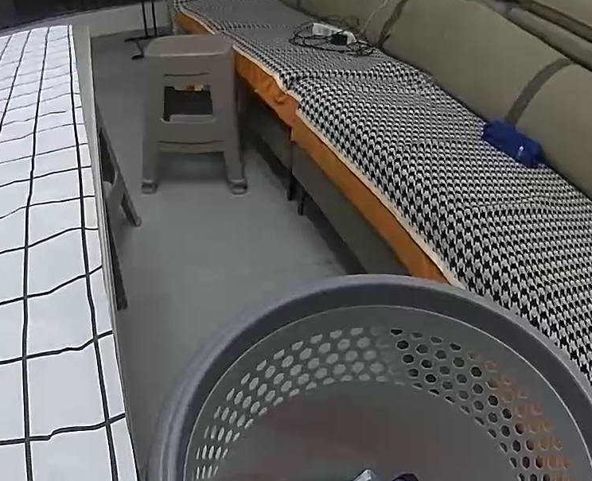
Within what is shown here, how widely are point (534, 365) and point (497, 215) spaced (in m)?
0.680

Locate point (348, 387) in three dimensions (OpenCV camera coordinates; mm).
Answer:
(41, 108, 355)

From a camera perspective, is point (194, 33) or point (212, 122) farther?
point (194, 33)

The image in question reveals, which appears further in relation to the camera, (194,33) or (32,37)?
(194,33)

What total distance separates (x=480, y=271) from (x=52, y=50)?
0.774 metres

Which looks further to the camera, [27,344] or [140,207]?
[140,207]

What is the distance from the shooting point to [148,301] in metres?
1.257

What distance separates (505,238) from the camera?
2.778 feet

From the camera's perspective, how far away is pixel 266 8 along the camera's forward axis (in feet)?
7.907

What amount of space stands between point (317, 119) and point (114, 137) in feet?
3.754

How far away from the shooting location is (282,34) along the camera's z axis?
191.8cm

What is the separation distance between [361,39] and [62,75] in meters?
1.617

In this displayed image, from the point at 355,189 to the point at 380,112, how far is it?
26.3 cm

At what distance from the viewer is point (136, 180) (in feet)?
5.738

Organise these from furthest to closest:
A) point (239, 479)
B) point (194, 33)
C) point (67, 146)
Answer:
point (194, 33) > point (67, 146) > point (239, 479)

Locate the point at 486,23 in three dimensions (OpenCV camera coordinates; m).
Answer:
(0.648, -0.726, 1.410)

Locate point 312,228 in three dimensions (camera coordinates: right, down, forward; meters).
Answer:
(0.053, -0.039, 1.585)

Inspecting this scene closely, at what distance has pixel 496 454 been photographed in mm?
315

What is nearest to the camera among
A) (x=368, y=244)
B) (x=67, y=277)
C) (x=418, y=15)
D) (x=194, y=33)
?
(x=67, y=277)

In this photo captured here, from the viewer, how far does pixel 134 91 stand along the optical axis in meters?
2.442

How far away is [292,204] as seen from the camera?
1.685 m

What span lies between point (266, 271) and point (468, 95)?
83.6cm

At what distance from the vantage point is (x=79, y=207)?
0.310m
